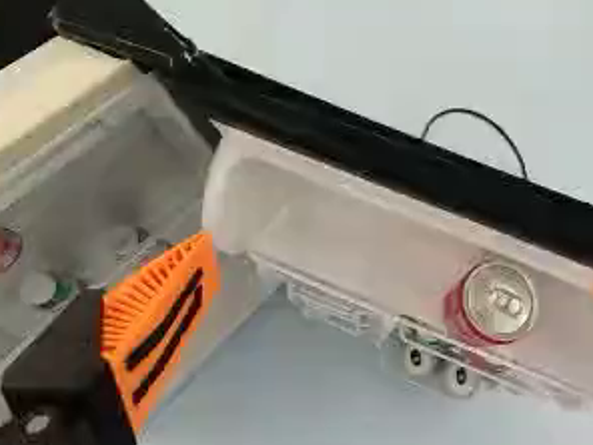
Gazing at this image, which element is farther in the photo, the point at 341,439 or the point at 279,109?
the point at 341,439

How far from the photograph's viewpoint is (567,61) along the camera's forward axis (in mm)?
1142

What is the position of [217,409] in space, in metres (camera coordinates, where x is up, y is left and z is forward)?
(-0.349, 0.138, 1.042)

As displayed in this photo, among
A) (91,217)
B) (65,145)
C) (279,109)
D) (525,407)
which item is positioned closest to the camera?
(279,109)

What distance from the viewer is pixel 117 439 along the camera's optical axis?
0.468 ft

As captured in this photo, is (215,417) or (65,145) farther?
(215,417)

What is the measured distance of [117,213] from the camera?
2.643 feet

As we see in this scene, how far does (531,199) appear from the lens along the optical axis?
0.273m

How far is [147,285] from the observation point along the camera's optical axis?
6.36 inches

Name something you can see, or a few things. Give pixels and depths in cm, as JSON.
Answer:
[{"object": "red can", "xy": [497, 301], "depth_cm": 32.6}]

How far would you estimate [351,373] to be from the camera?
1027 millimetres

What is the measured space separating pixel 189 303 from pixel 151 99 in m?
0.230

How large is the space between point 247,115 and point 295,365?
81.1cm

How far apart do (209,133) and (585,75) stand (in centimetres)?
117.3

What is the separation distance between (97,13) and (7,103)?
0.077 m

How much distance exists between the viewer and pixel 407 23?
1.240 meters

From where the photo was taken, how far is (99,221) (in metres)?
0.809

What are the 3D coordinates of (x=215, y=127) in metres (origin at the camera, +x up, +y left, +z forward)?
(0.068, 0.056, 0.352)
